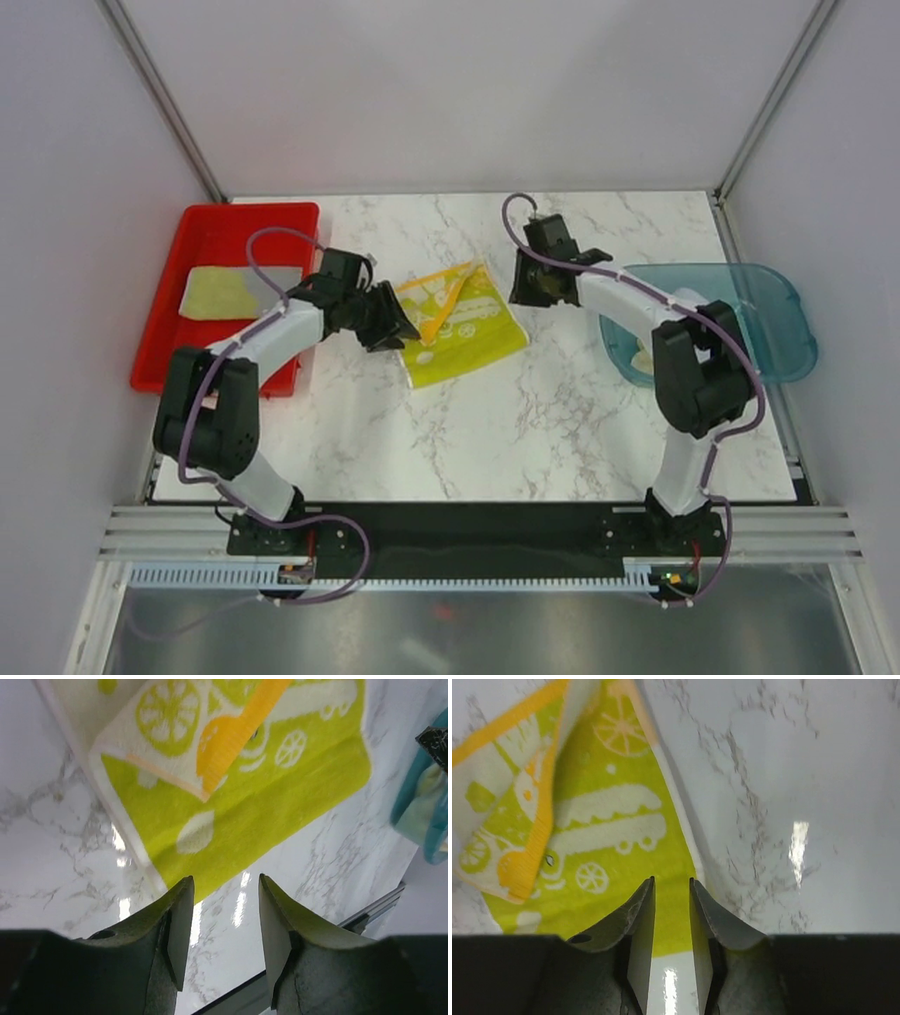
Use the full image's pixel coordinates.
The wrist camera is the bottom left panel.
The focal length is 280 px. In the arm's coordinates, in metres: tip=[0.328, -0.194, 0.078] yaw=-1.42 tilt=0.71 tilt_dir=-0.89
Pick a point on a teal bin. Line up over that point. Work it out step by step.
Teal bin: at (420, 798)
Going straight down, the gripper lands at: (173, 839)
Offset right in the image ≈ 0.421 m
Offset up in the image ≈ -0.065 m (measured in the arm's xy plane; from this camera angle, the point appears above the landing spot)
Image right, in the arm's axes = (cos(yaw), sin(yaw)) = (cos(-1.42), sin(-1.42)) = (0.150, -0.989)
Image up, in the arm's axes = (-sin(yaw), cos(yaw)) = (0.989, 0.150)
Move = offset right × image right + offset up × image up = 0.421 × (0.150, -0.989) + (-0.065) × (0.989, 0.150) = (-0.001, -0.426) m
Target = tip + move = (0.328, -0.194) + (-0.001, -0.426) = (0.327, -0.620) m
Length of the move = √((-0.001)² + (-0.426)²) = 0.426 m
Lined up before the move (within 0.02 m)? 0.426 ≥ 0.02, so no
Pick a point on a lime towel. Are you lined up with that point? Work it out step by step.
Lime towel: at (280, 798)
Going straight down, the gripper lands at: (173, 839)
Offset right in the image ≈ 0.104 m
Offset up in the image ≈ 0.005 m
Image right, in the arm's axes = (cos(yaw), sin(yaw)) = (cos(-1.42), sin(-1.42)) = (0.150, -0.989)
Image up, in the arm's axes = (-sin(yaw), cos(yaw)) = (0.989, 0.150)
Move = offset right × image right + offset up × image up = 0.104 × (0.150, -0.989) + 0.005 × (0.989, 0.150) = (0.021, -0.102) m
Target = tip + move = (0.328, -0.194) + (0.021, -0.102) = (0.349, -0.296) m
Length of the move = √(0.021² + (-0.102)²) = 0.104 m
Lined up (within 0.02 m)? 0.104 ≥ 0.02, so no
